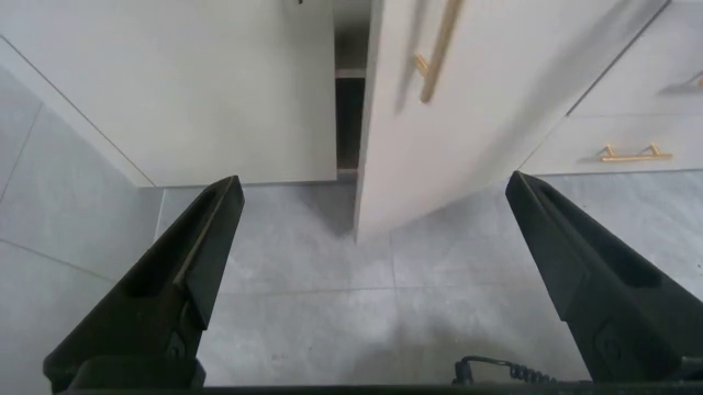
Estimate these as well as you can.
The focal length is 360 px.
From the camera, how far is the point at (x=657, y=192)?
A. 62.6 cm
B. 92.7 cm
B.
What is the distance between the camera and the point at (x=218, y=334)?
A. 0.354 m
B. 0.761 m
B.
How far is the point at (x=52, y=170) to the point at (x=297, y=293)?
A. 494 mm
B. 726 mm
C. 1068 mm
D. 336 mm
A.
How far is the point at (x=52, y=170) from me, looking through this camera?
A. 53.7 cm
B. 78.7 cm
A.
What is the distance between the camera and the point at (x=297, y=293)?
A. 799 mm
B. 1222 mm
A.
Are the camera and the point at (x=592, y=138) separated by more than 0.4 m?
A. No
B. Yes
B.
